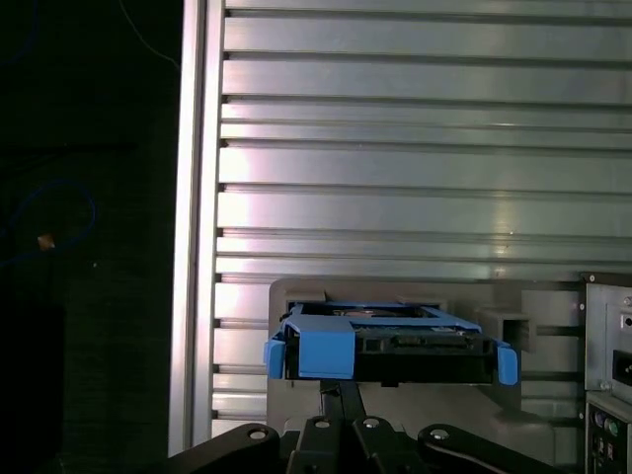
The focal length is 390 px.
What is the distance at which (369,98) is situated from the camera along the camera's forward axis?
1.133 feet

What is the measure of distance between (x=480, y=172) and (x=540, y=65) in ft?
0.37

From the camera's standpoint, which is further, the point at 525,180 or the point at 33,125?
the point at 33,125

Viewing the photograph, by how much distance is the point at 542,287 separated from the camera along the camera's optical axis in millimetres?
341

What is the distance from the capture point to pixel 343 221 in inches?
13.49

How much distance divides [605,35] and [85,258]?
4.080ft

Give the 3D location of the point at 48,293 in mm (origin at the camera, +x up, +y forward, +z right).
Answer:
(-151, 1128, -781)

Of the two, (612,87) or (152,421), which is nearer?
(612,87)

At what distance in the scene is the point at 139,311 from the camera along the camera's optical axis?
112.9 cm

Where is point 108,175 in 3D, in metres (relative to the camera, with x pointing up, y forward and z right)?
(0.196, 1.139, -0.611)

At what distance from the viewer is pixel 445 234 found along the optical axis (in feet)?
1.12

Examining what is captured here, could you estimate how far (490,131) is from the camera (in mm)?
345

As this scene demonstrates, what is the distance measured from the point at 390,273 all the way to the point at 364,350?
16.2 cm

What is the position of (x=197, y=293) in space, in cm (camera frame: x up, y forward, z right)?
(-4.6, 34.6, -10.6)

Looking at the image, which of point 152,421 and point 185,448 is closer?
point 185,448

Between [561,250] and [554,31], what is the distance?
196mm

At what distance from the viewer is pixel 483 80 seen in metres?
0.34

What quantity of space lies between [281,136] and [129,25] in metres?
1.11

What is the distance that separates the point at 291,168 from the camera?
34.4 centimetres

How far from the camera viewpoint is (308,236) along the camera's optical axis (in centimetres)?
34.3

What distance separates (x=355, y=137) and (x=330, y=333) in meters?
0.21
